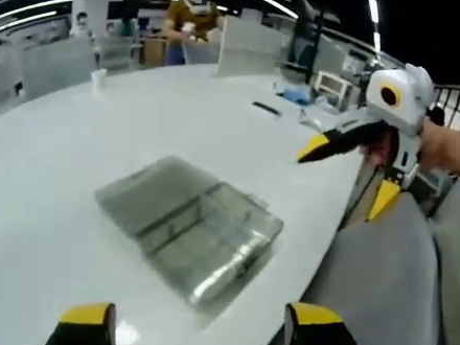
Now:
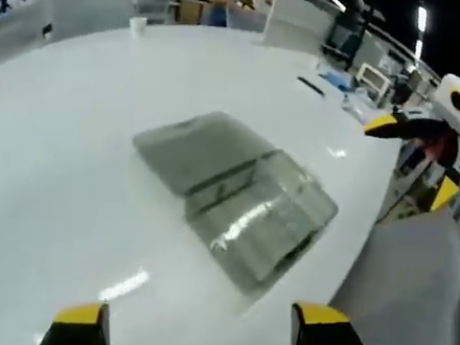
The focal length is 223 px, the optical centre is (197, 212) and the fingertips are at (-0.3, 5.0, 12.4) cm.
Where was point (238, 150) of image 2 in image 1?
[186, 189]
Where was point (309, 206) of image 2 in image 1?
[257, 229]
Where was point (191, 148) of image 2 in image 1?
[145, 195]
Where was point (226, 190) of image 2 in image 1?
[176, 228]
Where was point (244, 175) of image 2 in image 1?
[192, 211]
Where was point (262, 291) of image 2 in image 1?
[219, 309]
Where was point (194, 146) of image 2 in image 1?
[147, 193]
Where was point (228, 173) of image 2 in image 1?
[175, 212]
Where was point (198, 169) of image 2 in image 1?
[150, 213]
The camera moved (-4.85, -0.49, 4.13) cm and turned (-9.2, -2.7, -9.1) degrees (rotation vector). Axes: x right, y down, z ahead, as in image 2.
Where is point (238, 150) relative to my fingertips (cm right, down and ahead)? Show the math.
Match in image 1: (186, 189)
Lens distortion: small
With the camera's turn undone = (186, 189) rotated by (9.2, 2.7, 9.1) degrees = (203, 151)
Disparity in x = 203 - 238 = -35 px
Pixels from centre = 203 - 197 = 6 px
Depth = (focal length × move right - pixels from centre × move ahead) / disparity = (223 × (-4.85) - 6 × 4.13) / (-35) = (-1081.55 - 24.78) / (-35) = -1106.33 / (-35) = 31.6 cm
Right of the camera ≈ 6.1 cm
Down from the camera ≈ -9.2 cm
Offset = (right, down, depth) - fingertips = (6.1, -9.2, 31.6) - (-0.3, 5.0, 12.4) = (6.4, -14.2, 19.2) cm
Between the fingers? no
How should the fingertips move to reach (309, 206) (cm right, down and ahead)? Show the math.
Match in image 1: (257, 229)
Lens distortion: too large to triangulate
Depth by eye ≈ 27.3 cm
Right of the camera ≈ 15.2 cm
Down from the camera ≈ -0.8 cm
Offset = (right, down, depth) - fingertips = (15.2, -0.8, 27.3) - (-0.3, 5.0, 12.4) = (15.5, -5.8, 14.9) cm
Between the fingers? no
